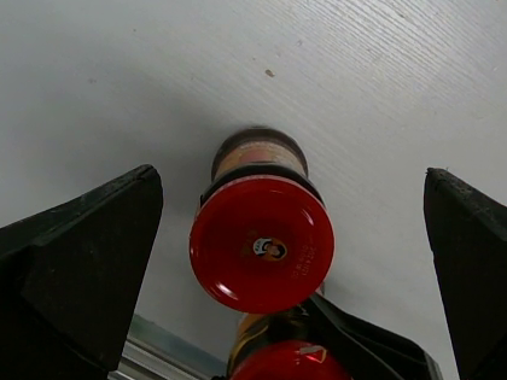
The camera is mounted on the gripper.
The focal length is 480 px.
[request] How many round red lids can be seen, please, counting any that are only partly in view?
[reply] Two
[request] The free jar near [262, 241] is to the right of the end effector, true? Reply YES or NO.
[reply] NO
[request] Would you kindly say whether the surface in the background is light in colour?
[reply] Yes, the background surface is a pale grey or white.
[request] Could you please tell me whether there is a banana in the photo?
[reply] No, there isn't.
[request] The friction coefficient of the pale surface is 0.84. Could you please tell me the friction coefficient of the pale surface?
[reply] 0.84
